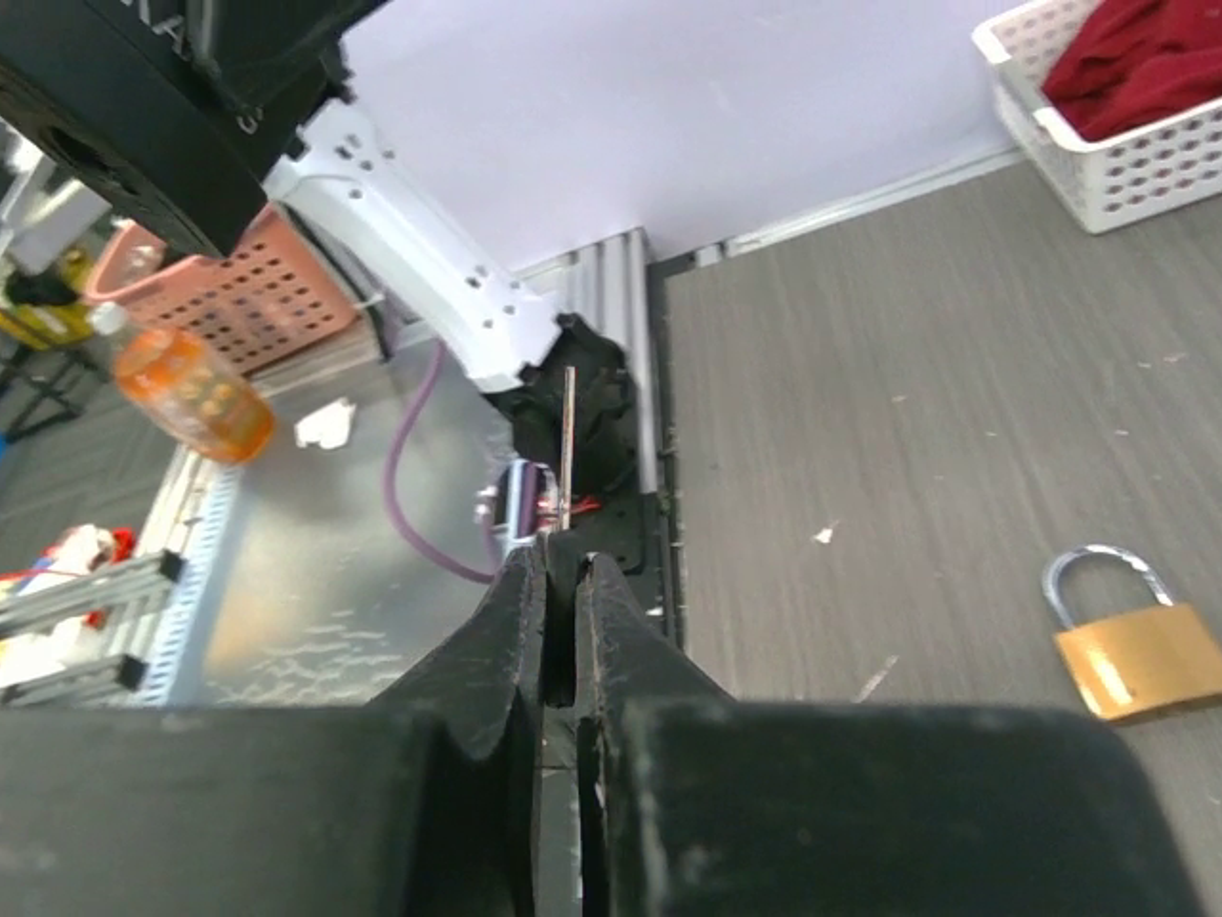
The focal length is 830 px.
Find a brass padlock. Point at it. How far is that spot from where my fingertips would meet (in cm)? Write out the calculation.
Where the fingertips would meet: pixel (559, 569), depth ≈ 14.9 cm
Brass padlock: pixel (1144, 660), depth ≈ 41.1 cm
Forward = object depth − fingertip depth = 41.1 − 14.9 = 26.2 cm
Right of the fingertips ≈ 28.9 cm
Down from the fingertips ≈ 7.8 cm
Distance = √(forward² + right² + down²) = √(26.2² + 28.9² + 7.8²) = 39.8 cm
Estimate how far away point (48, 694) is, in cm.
76.7
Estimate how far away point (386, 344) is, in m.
0.904
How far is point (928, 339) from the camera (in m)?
0.611
